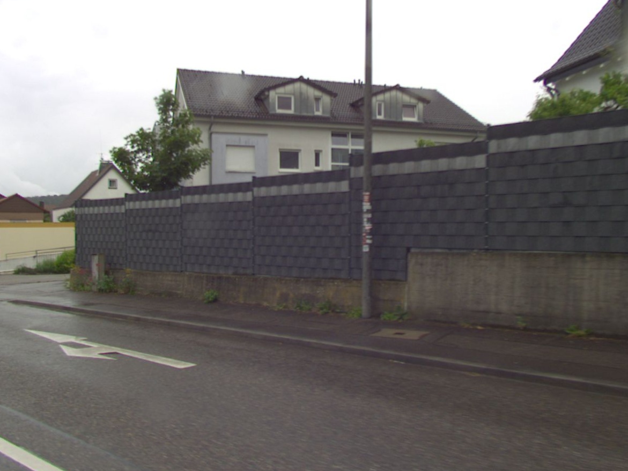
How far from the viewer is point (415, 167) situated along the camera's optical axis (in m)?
8.92

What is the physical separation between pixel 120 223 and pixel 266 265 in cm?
572

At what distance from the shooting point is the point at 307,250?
410 inches

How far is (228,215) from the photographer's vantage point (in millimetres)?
11876

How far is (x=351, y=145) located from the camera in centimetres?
2792

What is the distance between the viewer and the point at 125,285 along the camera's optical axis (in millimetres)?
14027

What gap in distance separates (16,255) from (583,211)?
3696cm

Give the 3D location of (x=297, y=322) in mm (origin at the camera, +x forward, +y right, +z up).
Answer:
(9675, -309, -1531)

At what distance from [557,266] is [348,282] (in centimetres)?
351

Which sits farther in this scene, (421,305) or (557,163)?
(421,305)

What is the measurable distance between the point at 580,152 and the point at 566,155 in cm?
17

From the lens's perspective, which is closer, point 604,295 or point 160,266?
point 604,295

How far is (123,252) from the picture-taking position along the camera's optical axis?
14.6m

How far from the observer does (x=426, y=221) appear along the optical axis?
880cm

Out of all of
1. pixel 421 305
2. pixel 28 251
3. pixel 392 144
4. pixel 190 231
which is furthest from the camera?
pixel 28 251

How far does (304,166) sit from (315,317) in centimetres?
1779

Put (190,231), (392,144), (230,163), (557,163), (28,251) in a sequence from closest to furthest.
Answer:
(557,163) → (190,231) → (230,163) → (392,144) → (28,251)

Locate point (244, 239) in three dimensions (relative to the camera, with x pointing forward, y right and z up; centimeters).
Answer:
(1152, -151, -9)

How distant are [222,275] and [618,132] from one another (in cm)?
798

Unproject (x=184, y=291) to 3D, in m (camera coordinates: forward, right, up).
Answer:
(12.66, -3.10, -1.31)

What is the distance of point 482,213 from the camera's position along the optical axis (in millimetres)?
8250

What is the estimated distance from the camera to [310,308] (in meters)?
10.1

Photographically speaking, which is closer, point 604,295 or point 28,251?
point 604,295
